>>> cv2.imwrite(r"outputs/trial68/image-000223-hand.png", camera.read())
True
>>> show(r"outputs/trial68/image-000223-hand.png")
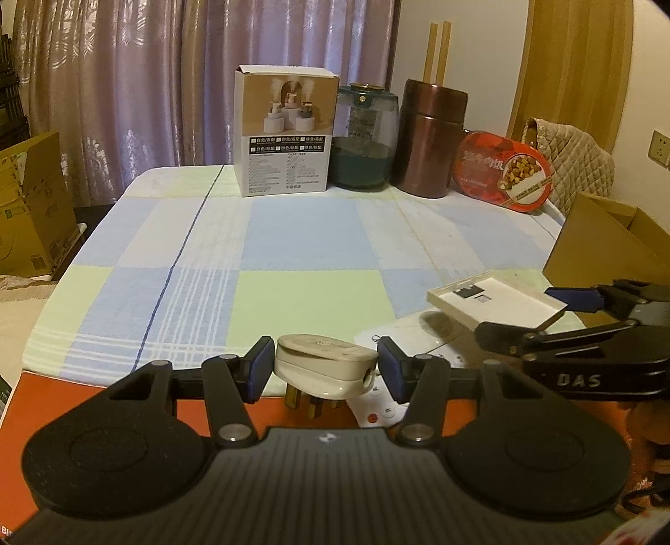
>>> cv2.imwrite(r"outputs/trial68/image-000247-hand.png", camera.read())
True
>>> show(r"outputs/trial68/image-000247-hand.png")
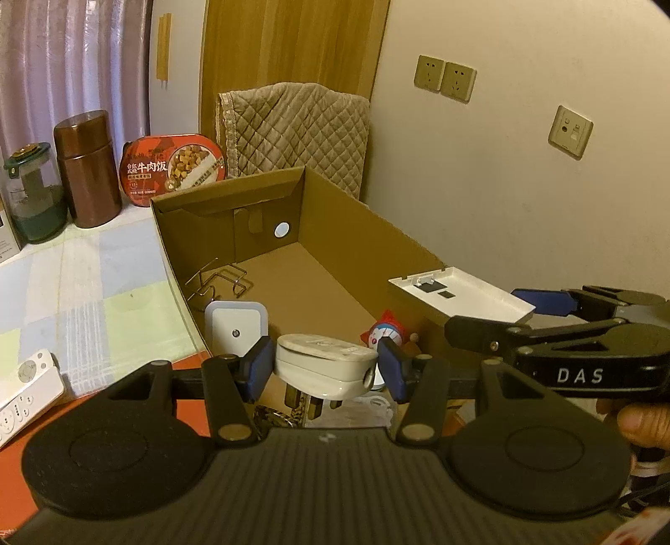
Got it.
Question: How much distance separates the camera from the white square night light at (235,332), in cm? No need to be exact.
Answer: 30

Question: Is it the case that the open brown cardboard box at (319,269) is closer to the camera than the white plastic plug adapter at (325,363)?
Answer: No

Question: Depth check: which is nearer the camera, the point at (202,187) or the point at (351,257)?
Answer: point at (202,187)

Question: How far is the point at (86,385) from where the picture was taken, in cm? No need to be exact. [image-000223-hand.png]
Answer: 18

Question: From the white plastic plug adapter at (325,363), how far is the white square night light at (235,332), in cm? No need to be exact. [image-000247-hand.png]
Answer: 19

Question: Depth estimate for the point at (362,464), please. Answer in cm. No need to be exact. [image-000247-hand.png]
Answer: 5

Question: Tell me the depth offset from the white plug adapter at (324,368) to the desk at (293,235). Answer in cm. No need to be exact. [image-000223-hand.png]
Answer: 24

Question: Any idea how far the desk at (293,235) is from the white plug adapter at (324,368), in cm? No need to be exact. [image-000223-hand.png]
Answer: 26

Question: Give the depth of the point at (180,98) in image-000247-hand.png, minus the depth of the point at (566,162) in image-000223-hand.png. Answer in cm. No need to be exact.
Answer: 9

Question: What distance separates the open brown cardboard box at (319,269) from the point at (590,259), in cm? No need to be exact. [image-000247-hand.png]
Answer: 58

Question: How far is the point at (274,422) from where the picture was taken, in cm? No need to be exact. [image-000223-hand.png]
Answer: 19

